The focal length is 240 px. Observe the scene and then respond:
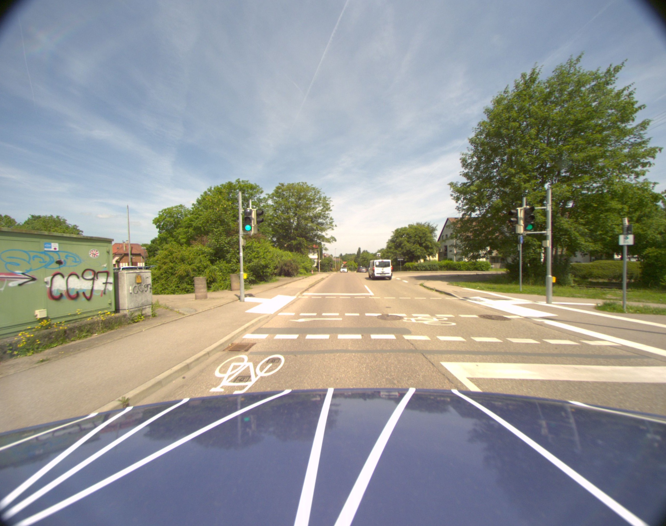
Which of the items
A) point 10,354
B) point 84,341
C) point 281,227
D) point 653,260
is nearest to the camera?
point 10,354

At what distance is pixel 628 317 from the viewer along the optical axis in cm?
672

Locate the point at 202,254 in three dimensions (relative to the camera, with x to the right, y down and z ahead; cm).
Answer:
(-846, -54, 1553)

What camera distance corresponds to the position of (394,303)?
33.0 feet

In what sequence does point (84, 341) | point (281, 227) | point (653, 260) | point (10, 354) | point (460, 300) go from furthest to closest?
1. point (281, 227)
2. point (653, 260)
3. point (460, 300)
4. point (84, 341)
5. point (10, 354)

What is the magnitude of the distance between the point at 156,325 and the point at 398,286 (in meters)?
14.8

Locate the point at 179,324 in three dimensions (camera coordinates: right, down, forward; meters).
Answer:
(-3.99, 1.61, 6.17)

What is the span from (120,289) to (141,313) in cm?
89

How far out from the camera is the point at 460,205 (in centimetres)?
2194

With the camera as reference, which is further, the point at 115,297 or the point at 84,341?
the point at 115,297

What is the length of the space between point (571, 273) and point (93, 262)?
82.5 feet

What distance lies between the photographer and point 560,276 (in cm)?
1694

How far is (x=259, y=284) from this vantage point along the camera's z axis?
17.7 metres

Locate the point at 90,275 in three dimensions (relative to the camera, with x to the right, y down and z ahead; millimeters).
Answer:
(-5336, 285, 5263)

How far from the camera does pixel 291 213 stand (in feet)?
132

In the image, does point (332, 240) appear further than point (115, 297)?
Yes

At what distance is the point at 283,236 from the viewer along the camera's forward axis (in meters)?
44.3

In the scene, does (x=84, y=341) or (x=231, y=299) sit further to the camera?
(x=231, y=299)

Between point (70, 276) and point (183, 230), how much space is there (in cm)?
5385

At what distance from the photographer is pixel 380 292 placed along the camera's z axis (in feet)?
45.6

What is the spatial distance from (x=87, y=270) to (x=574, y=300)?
1646cm

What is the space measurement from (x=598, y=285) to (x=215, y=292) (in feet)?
84.3

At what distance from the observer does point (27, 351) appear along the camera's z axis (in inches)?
158
